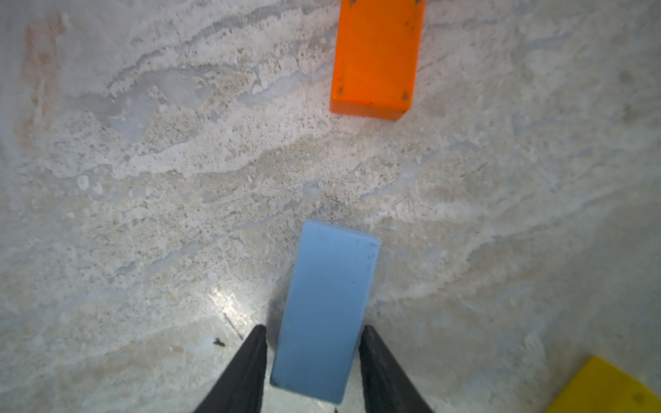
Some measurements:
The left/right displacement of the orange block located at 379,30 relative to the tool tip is 2 centimetres to the right.
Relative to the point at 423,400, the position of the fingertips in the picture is higher.
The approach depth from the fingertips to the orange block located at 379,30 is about 4 centimetres.
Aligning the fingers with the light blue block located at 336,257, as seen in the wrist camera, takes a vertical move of 3 centimetres up.
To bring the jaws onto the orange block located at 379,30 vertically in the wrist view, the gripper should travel 10 centimetres up.
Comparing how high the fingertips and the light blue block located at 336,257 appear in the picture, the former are lower.
